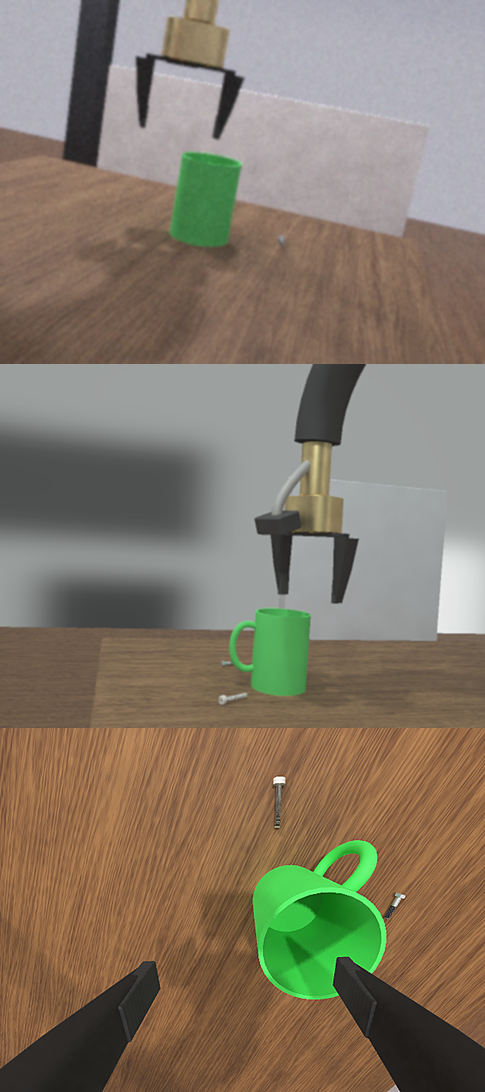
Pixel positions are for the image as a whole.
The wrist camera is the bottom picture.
**How far does the spot at pixel (x=279, y=1081) lie from the point of view of this shot, in mm?**
Depth: 340 millimetres.

**I'd like the distance from the camera to the mug at (x=317, y=924). In mm, please.**
Its depth is about 227 millimetres.

**Estimate depth: the bolt at (x=279, y=784). In mm, please.**
Depth: 192 millimetres.

**distance camera the spot at pixel (x=19, y=948)
In mm, please.**
I'd estimate 264 millimetres.

